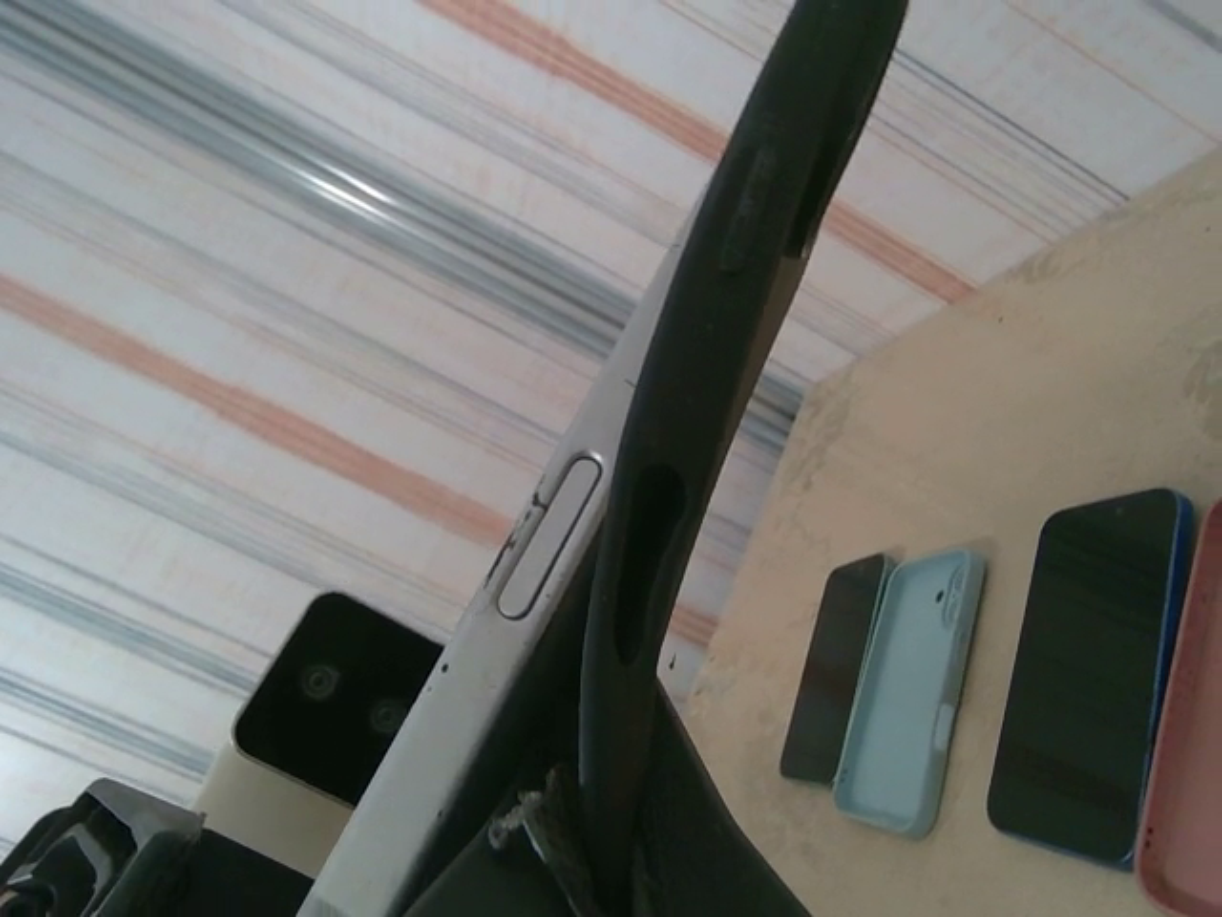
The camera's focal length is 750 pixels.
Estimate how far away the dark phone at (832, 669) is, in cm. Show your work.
True size ≈ 14.5 cm
Edges: (803, 779), (862, 560)
Apparent size = √((862 - 803)² + (779 - 560)²) = 227 px
Depth = focal length · true size / apparent size = 750 · 14.5 / 227 = 47.9 cm
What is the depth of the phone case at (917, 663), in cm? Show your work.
True size ≈ 15.1 cm
Edges: (879, 826), (944, 552)
Apparent size = √((944 - 879)² + (826 - 552)²) = 282 px
Depth = focal length · true size / apparent size = 750 · 15.1 / 282 = 40.2 cm
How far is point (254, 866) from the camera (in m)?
0.145
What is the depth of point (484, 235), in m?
0.780
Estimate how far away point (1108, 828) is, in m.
0.263
